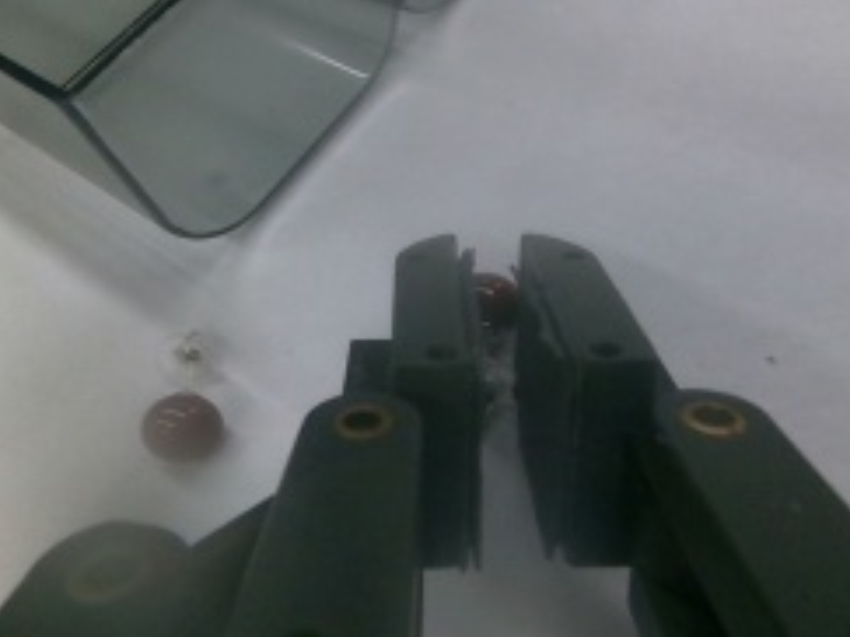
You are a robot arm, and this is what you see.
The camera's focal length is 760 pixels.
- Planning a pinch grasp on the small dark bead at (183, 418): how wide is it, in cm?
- roughly 1.1 cm
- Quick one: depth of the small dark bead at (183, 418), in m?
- roughly 0.107 m
